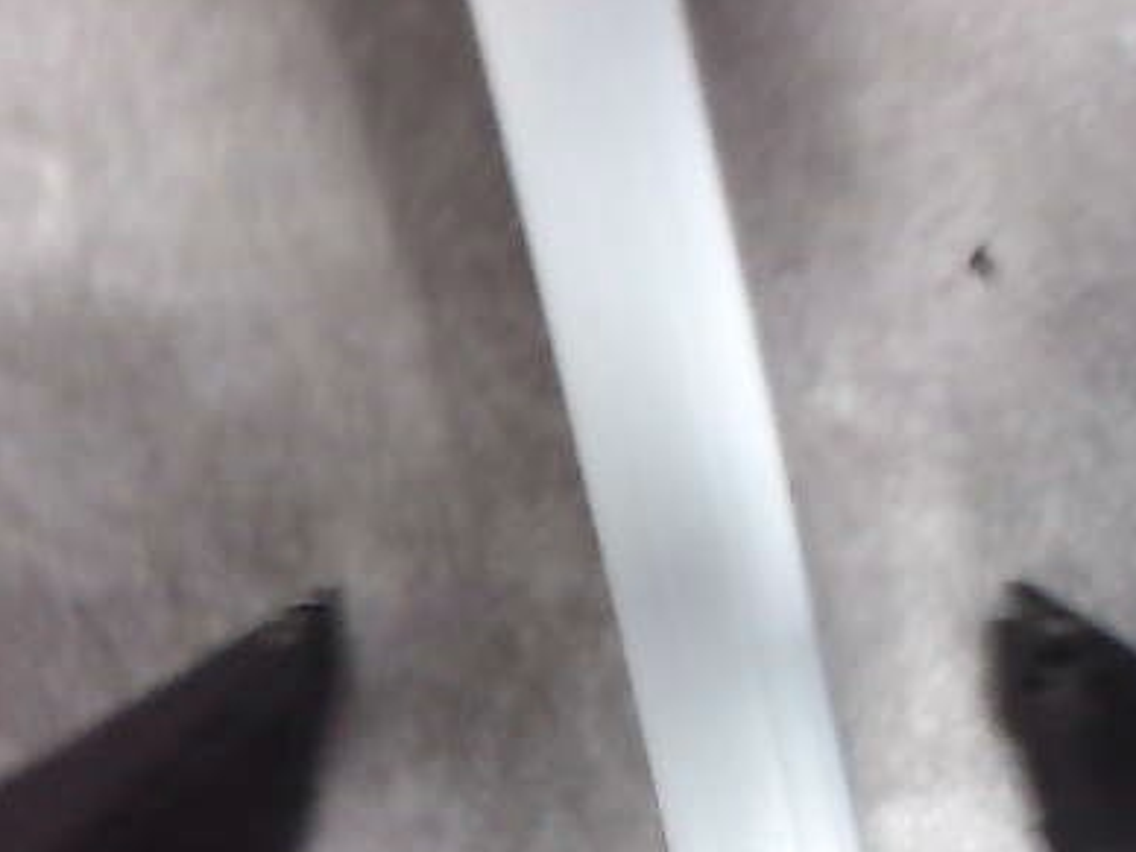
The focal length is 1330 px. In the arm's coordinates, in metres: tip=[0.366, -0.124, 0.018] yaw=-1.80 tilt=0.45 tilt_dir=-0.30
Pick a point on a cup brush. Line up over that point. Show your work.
Cup brush: at (622, 338)
Going straight down, the gripper lands at: (668, 633)
Gap right in the image: about -0.005 m
Gap up in the image: about 0.029 m
Image right, in the arm's axes = (cos(yaw), sin(yaw)) = (cos(-1.80), sin(-1.80)) = (-0.227, -0.974)
Image up, in the arm's axes = (-sin(yaw), cos(yaw)) = (0.974, -0.227)
Move = gap right * image right + gap up * image up = -0.005 * (-0.227, -0.974) + 0.029 * (0.974, -0.227) = (0.029, -0.002) m
Goal = tip + move = (0.366, -0.124) + (0.029, -0.002) = (0.395, -0.126) m
Length of the move = sqrt(0.029^2 + (-0.002)^2) = 0.029 m
Lined up to begin with (within 0.02 m)? 0.029 >= 0.02, so no
